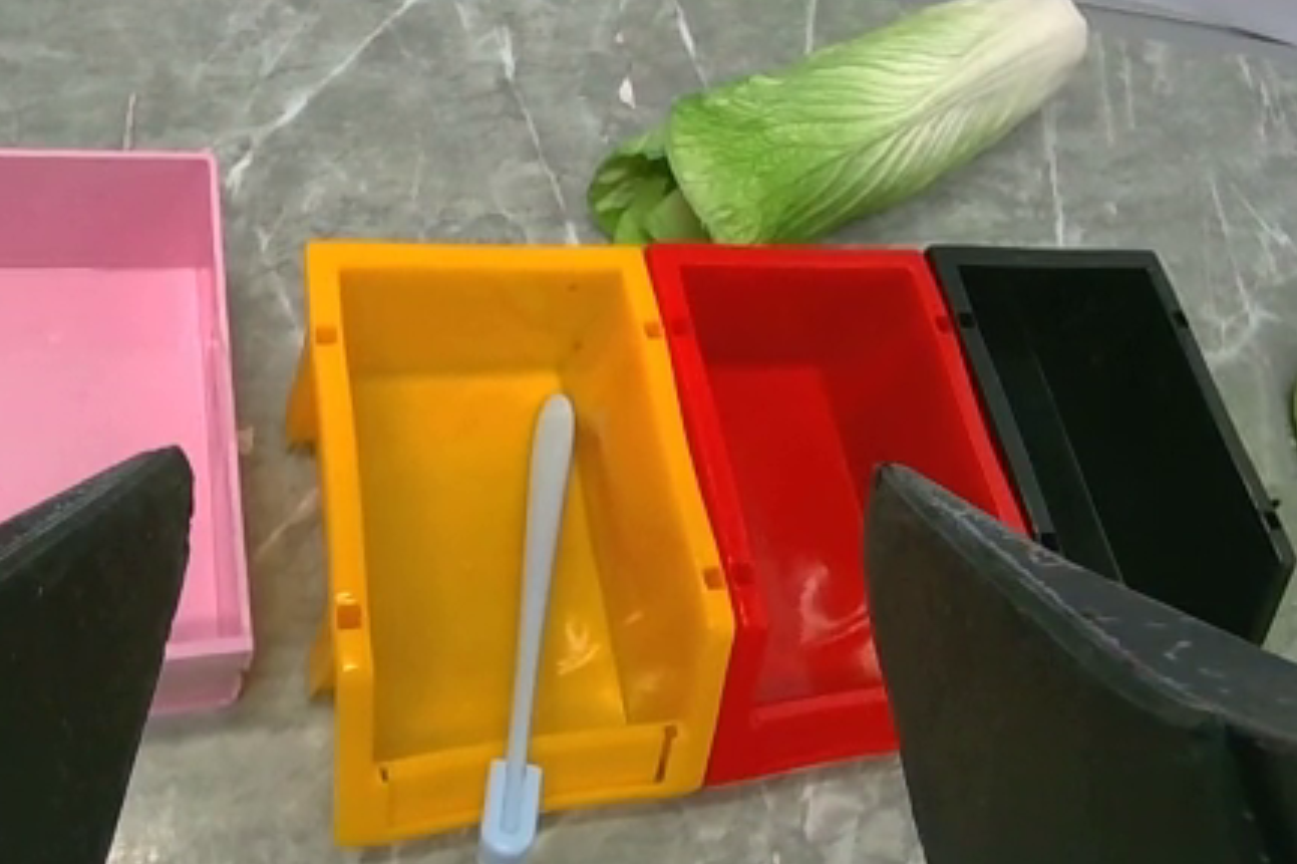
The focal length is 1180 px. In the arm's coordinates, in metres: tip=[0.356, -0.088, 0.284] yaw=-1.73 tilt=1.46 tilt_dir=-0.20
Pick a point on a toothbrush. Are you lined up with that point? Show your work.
Toothbrush: at (510, 808)
Spot straight below the gripper: (285, 843)
Gap right in the image: about 0.056 m
Gap up in the image: about 0.005 m
Image right, in the arm's axes = (cos(yaw), sin(yaw)) = (cos(-1.73), sin(-1.73)) = (-0.159, -0.987)
Image up, in the arm's axes = (-sin(yaw), cos(yaw)) = (0.987, -0.159)
Move = gap right * image right + gap up * image up = 0.056 * (-0.159, -0.987) + 0.005 * (0.987, -0.159) = (-0.004, -0.056) m
Target = tip + move = (0.356, -0.088) + (-0.004, -0.056) = (0.352, -0.144) m
Distance to move = sqrt((-0.004)^2 + (-0.056)^2) = 0.056 m
Lined up (within 0.02 m)? 0.056 >= 0.02, so no
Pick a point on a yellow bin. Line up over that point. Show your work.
Yellow bin: at (437, 353)
Spot straight below the gripper: (285, 843)
Gap right in the image: about 0.029 m
Gap up in the image: about 0.169 m
Image right, in the arm's axes = (cos(yaw), sin(yaw)) = (cos(-1.73), sin(-1.73)) = (-0.159, -0.987)
Image up, in the arm's axes = (-sin(yaw), cos(yaw)) = (0.987, -0.159)
Move = gap right * image right + gap up * image up = 0.029 * (-0.159, -0.987) + 0.169 * (0.987, -0.159) = (0.162, -0.055) m
Target = tip + move = (0.356, -0.088) + (0.162, -0.055) = (0.518, -0.143) m
Distance to move = sqrt(0.162^2 + (-0.055)^2) = 0.171 m
Already lined up (within 0.02 m)? 0.171 >= 0.02, so no
